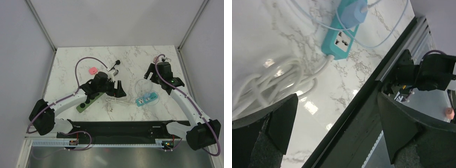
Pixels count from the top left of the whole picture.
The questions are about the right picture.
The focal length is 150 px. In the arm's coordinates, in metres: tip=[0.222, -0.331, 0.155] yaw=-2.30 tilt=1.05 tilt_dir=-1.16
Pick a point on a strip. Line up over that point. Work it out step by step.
Strip: pixel (342, 31)
Spot straight below the gripper: (292, 91)
Gap right in the image ≈ 0.091 m
Gap up in the image ≈ 0.119 m
Image right, in the arm's axes = (cos(yaw), sin(yaw)) = (cos(-2.30), sin(-2.30)) = (-0.666, -0.746)
Image up, in the arm's axes = (-sin(yaw), cos(yaw)) = (0.746, -0.666)
Move = gap right * image right + gap up * image up = 0.091 * (-0.666, -0.746) + 0.119 * (0.746, -0.666) = (0.028, -0.147) m
Target = tip + move = (0.222, -0.331) + (0.028, -0.147) = (0.250, -0.478) m
Length of the move = sqrt(0.028^2 + (-0.147)^2) = 0.150 m
Lined up before moving (within 0.02 m)? 0.150 >= 0.02, so no
